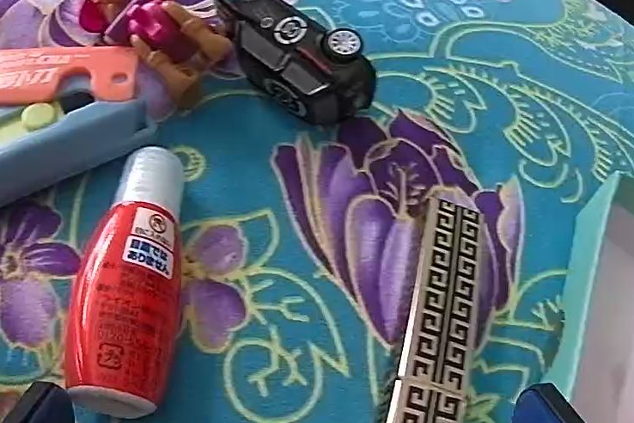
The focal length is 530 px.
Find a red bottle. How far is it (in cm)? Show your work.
Position in the image: (123, 285)
Opposite edges: (79, 271), (181, 291)
Size in the image = sqrt((181 - 79)^2 + (291 - 271)^2) = 104 px
Real size: about 2.5 cm
Distance from the camera = focal length * real size / size in the image = 530 * 2.5 / 104 = 12.7 cm
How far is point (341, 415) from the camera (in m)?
0.132
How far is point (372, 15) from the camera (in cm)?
22.5
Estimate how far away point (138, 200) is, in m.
0.136
